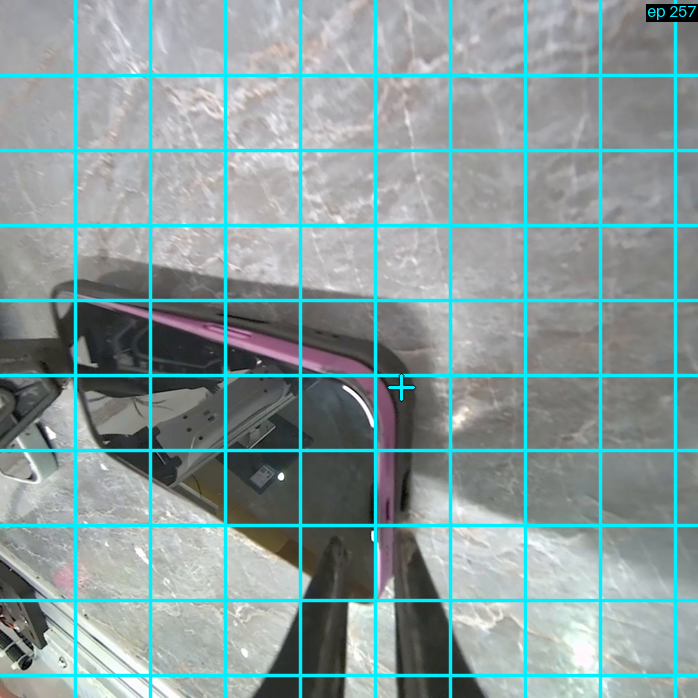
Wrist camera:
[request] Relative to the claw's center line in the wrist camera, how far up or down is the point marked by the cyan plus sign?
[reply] Up: 32 mm.
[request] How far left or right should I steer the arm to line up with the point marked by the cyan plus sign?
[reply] Right: 10 mm.
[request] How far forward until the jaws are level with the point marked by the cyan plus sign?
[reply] 22 mm.
